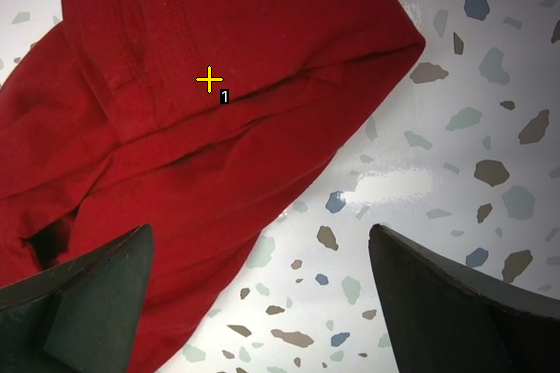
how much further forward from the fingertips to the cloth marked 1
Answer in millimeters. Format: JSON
{"result_mm": 88}
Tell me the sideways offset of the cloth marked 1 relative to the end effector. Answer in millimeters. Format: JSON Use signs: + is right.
{"right_mm": -27}
